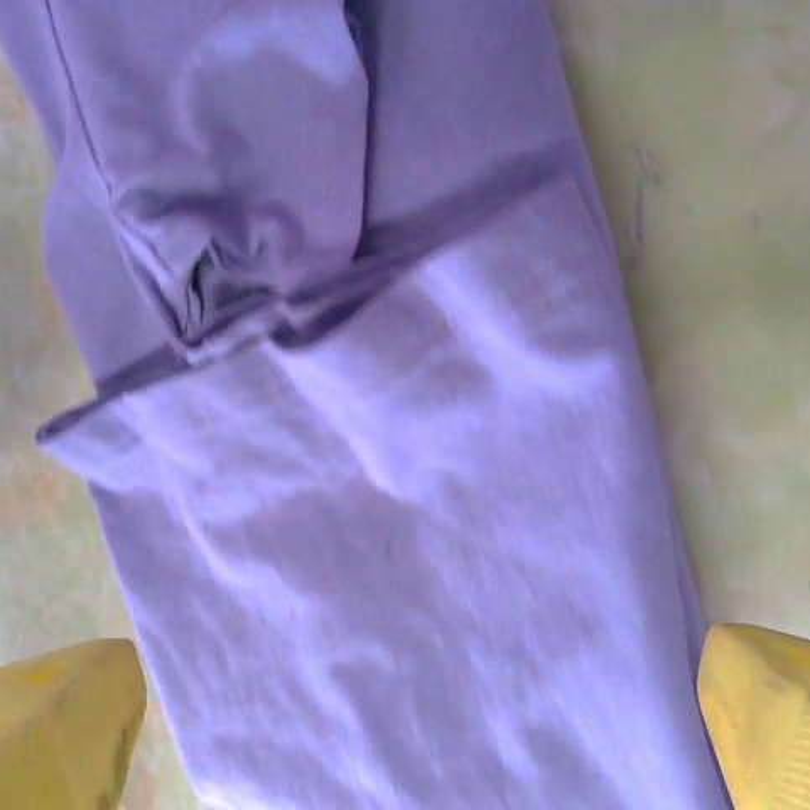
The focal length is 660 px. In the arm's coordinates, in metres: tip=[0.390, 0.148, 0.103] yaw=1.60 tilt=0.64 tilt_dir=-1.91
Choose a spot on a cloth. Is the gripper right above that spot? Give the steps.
Cloth: pixel (363, 448)
Spot straight below the gripper: (595, 505)
Offset right in the image: about -0.070 m
Offset up in the image: about 0.003 m
Image right, in the arm's axes = (cos(yaw), sin(yaw)) = (cos(1.60), sin(1.60)) = (-0.029, 1.000)
Image up, in the arm's axes = (-sin(yaw), cos(yaw)) = (-1.000, -0.029)
Move = offset right * image right + offset up * image up = -0.070 * (-0.029, 1.000) + 0.003 * (-1.000, -0.029) = (-0.001, -0.070) m
Target = tip + move = (0.390, 0.148) + (-0.001, -0.070) = (0.389, 0.078) m
Length of the move = sqrt((-0.001)^2 + (-0.070)^2) = 0.070 m
Lined up (within 0.02 m)? 0.070 >= 0.02, so no
